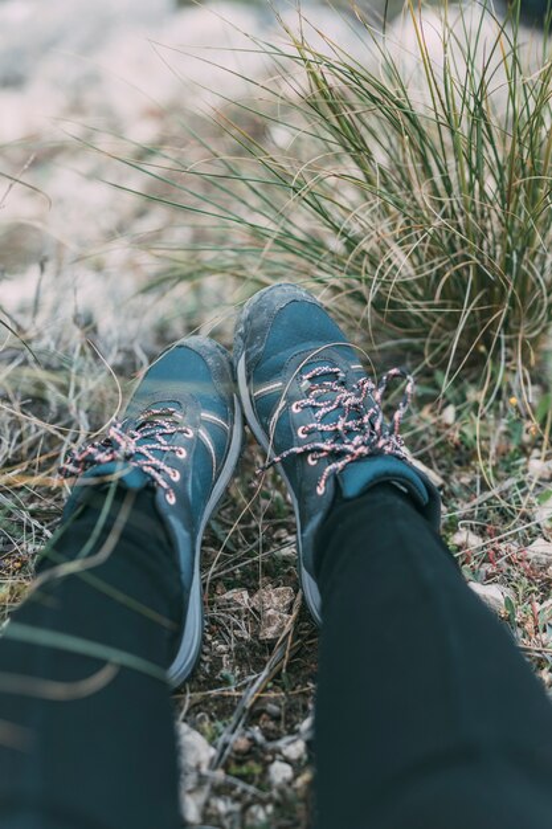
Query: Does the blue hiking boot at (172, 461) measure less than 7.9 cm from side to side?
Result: no
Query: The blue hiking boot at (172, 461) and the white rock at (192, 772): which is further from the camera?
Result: the blue hiking boot
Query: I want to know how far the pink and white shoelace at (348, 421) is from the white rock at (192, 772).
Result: 23.8 cm
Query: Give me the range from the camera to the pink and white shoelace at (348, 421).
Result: 73.9 cm
